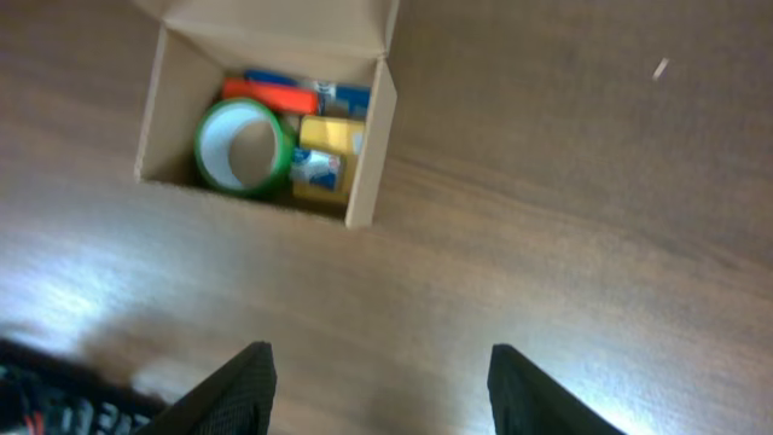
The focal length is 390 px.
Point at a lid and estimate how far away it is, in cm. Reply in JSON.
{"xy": [344, 25], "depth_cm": 30.2}
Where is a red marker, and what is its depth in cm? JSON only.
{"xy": [285, 98], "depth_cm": 37.5}
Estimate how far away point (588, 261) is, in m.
0.37
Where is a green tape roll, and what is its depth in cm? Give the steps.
Location: (237, 115)
Endpoints: (195, 139), (292, 156)
Apparent span = √((292 − 195)² + (156 − 139)²) = 98 px
Real span ≈ 9.5 cm
Depth = focal length × real span / apparent span = 390 × 9.5 / 98 = 37.8 cm
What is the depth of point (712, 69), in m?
0.36
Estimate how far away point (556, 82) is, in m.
0.38
